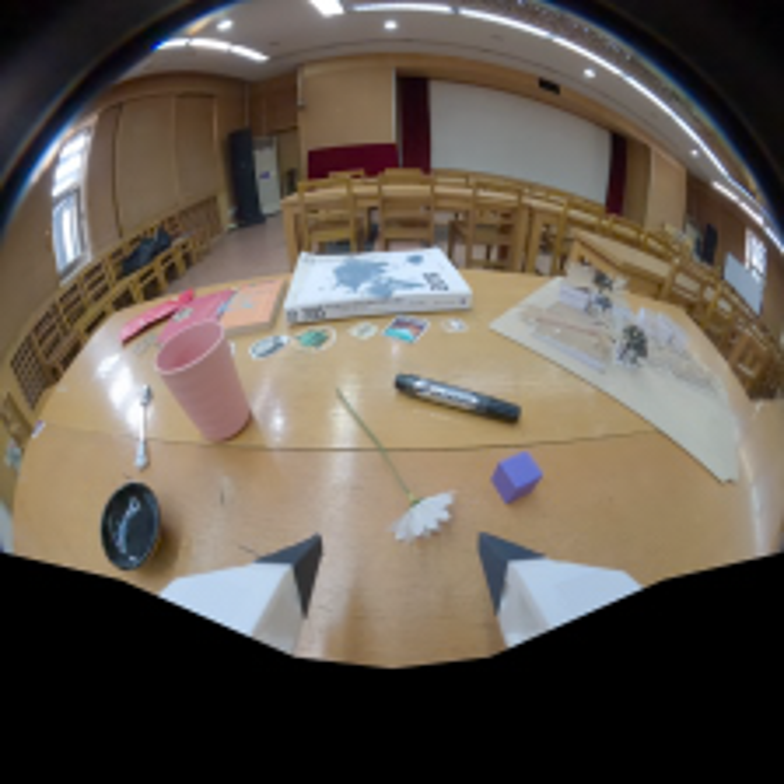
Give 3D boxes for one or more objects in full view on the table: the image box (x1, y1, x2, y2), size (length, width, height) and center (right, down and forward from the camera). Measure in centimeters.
- white flower: [392, 490, 455, 542], [6.2, 2.7, 2.8], [3.2, 9.4, 21.8] cm
- purple cube: [494, 452, 542, 504], [3.2, 2.9, 3.0], [10.4, 7.4, 23.5] cm
- black marker: [396, 374, 522, 424], [13.2, 1.9, 2.0], [6.5, 0.9, 31.0] cm

